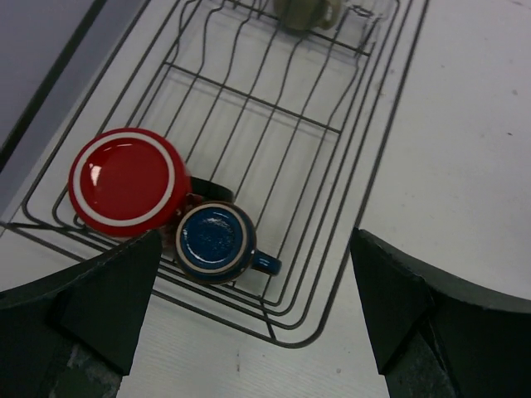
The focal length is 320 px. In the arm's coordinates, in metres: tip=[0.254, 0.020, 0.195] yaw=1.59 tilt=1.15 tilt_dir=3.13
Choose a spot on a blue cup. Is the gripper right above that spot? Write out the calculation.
Blue cup: pixel (216, 249)
Where the gripper would land: (247, 273)
Error right in the picture ≈ -0.022 m
Error up in the picture ≈ 0.014 m
Picture right, in the arm's axes = (cos(yaw), sin(yaw)) = (cos(1.59), sin(1.59)) = (-0.019, 1.000)
Picture up, in the arm's axes = (-sin(yaw), cos(yaw)) = (-1.000, -0.019)
Move = error right × picture right + error up × picture up = -0.022 × (-0.019, 1.000) + 0.014 × (-1.000, -0.019) = (-0.014, -0.022) m
Target = tip + move = (0.254, 0.020) + (-0.014, -0.022) = (0.240, -0.002) m
Length of the move = √((-0.014)² + (-0.022)²) = 0.026 m
Lined up (within 0.02 m)? 0.026 ≥ 0.02, so no
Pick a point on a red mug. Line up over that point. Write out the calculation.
Red mug: pixel (129, 184)
Where the gripper would land: (247, 273)
Error right in the picture ≈ -0.084 m
Error up in the picture ≈ 0.057 m
Picture right, in the arm's axes = (cos(yaw), sin(yaw)) = (cos(1.59), sin(1.59)) = (-0.019, 1.000)
Picture up, in the arm's axes = (-sin(yaw), cos(yaw)) = (-1.000, -0.019)
Move = error right × picture right + error up × picture up = -0.084 × (-0.019, 1.000) + 0.057 × (-1.000, -0.019) = (-0.055, -0.085) m
Target = tip + move = (0.254, 0.020) + (-0.055, -0.085) = (0.199, -0.065) m
Length of the move = √((-0.055)² + (-0.085)²) = 0.101 m
Lined up before the move (within 0.02 m)? 0.101 ≥ 0.02, so no
